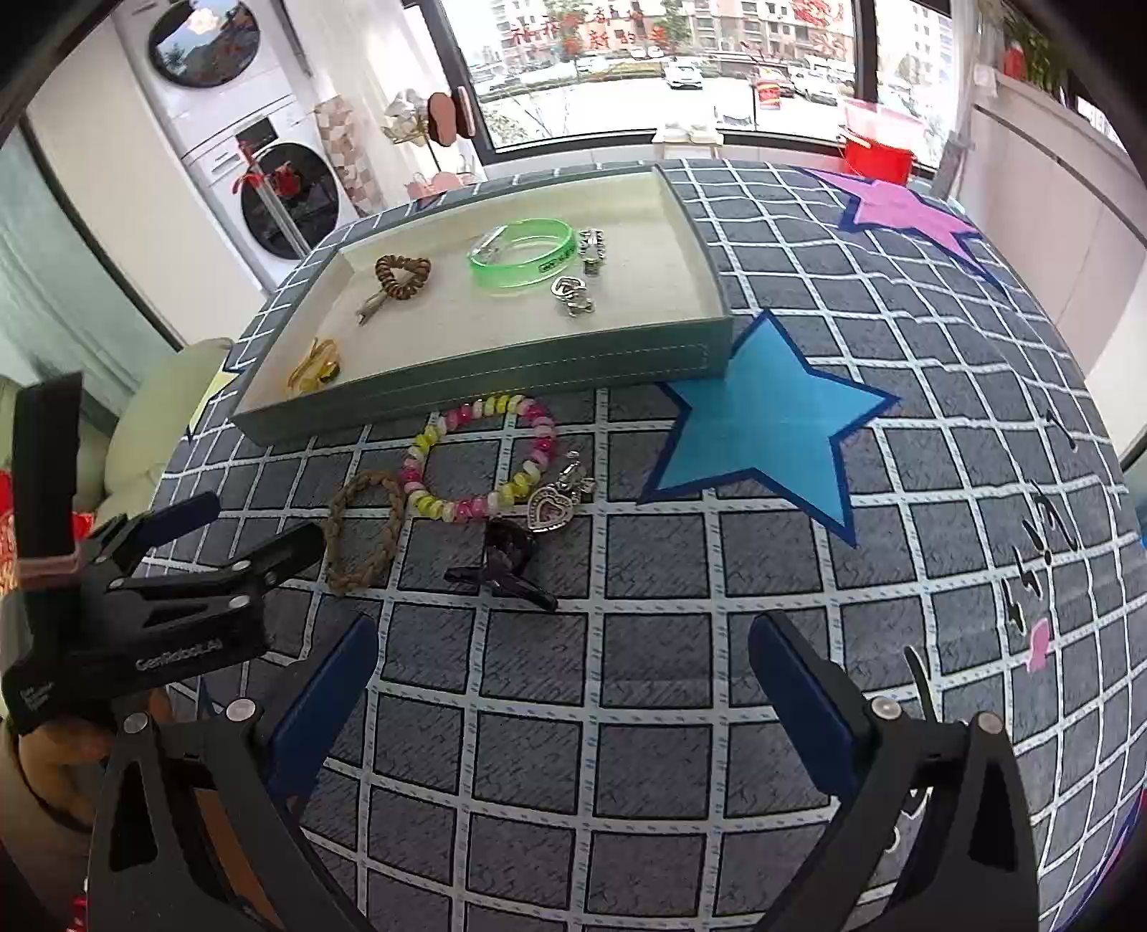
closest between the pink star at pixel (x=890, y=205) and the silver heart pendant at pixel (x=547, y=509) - the silver heart pendant
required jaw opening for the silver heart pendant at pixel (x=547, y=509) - 1.8 cm
